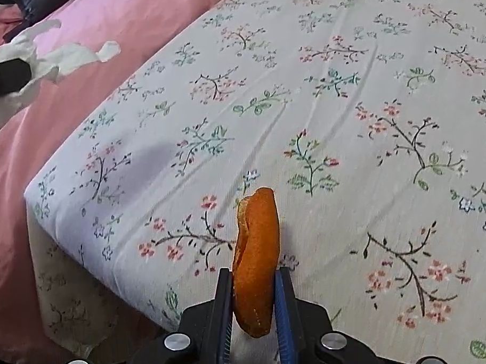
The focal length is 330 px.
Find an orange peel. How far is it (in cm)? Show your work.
Location: (256, 259)
Opposite edges: (232, 260), (278, 264)
Size in the image = √((278 - 232)² + (264 - 260)²) = 46 px
Actual size ≈ 1.8 cm
Depth = focal length × actual size / size in the image = 330 × 1.8 / 46 = 12.9 cm
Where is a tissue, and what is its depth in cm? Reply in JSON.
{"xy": [59, 61], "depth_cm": 15.5}
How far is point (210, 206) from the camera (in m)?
0.187
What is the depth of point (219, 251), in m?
0.166
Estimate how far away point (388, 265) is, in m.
0.138
